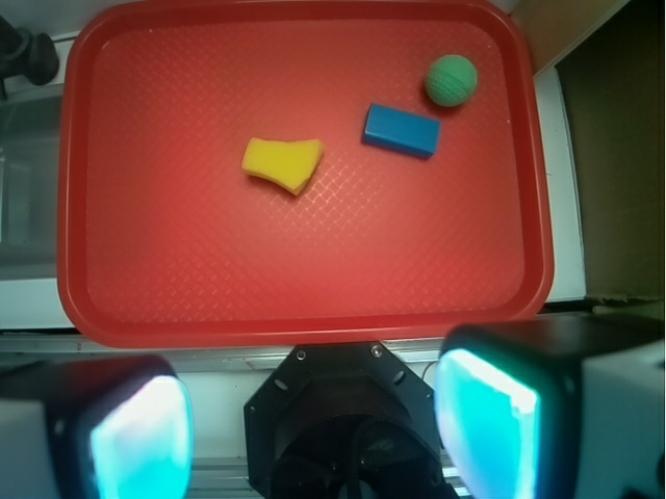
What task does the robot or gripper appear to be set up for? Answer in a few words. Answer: Picking up small objects
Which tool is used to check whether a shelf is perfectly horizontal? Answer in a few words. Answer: A spirit level
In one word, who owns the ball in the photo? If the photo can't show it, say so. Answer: Unknown
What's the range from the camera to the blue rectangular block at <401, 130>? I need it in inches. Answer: roughly 11.1 in
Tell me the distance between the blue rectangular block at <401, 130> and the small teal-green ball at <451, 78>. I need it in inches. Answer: roughly 2.2 in
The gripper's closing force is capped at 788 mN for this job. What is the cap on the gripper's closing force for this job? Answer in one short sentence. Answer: The gripper's closing force is capped at 788 mN.
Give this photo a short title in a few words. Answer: Gripper Above a Workspace
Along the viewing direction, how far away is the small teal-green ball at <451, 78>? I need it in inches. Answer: roughly 10.6 in
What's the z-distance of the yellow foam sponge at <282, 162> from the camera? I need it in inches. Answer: roughly 10.6 in
